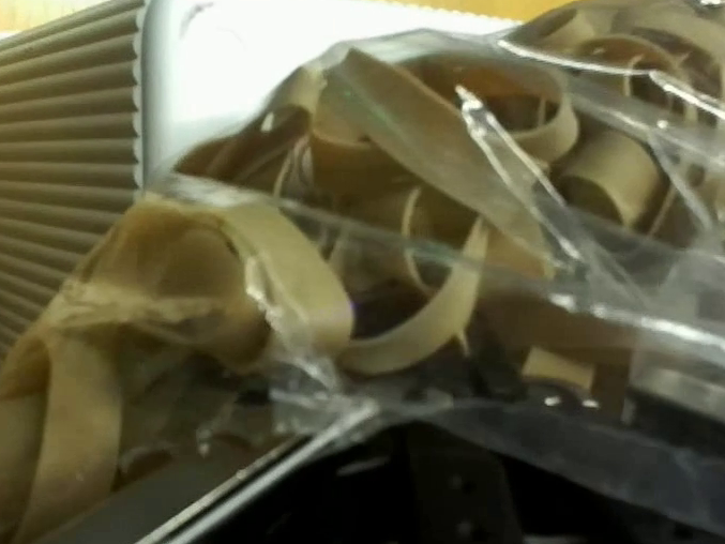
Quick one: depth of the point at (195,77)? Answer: 18.3cm
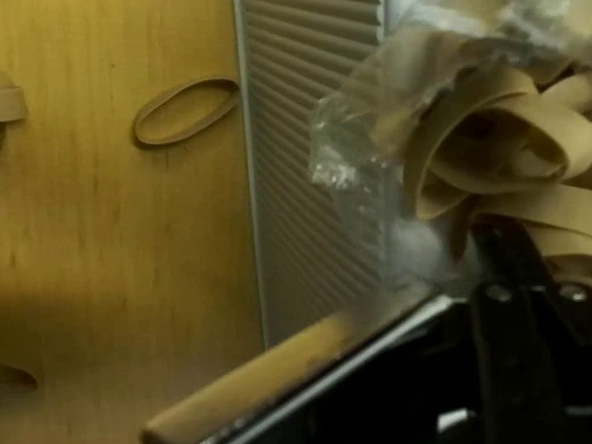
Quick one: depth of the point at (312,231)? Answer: 27.7cm
